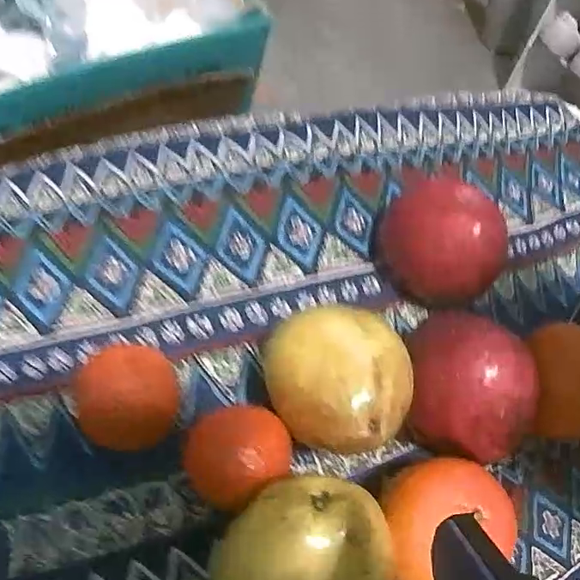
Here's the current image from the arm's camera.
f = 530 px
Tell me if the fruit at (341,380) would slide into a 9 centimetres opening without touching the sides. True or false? true
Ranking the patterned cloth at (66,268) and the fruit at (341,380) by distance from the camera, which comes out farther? the patterned cloth
